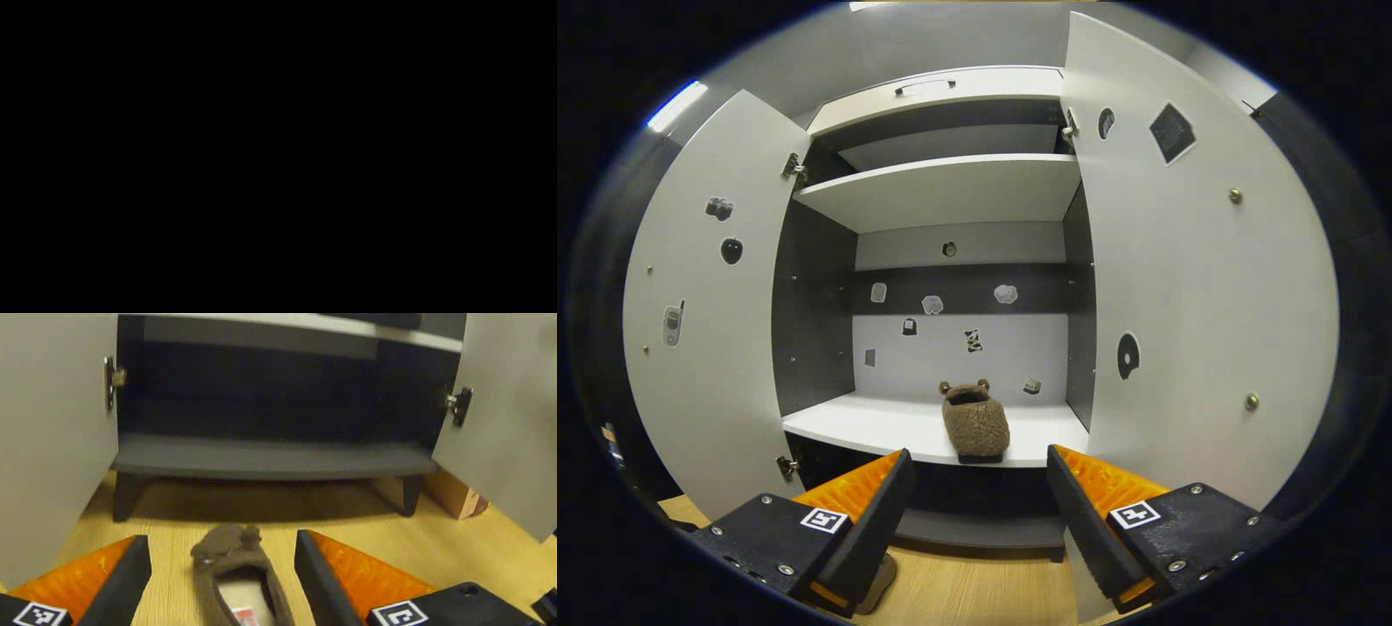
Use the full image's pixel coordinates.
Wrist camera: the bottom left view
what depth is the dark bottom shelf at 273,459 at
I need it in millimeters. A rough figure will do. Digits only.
421

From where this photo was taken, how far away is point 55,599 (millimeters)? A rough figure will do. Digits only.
83

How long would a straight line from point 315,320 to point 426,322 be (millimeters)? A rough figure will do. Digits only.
282

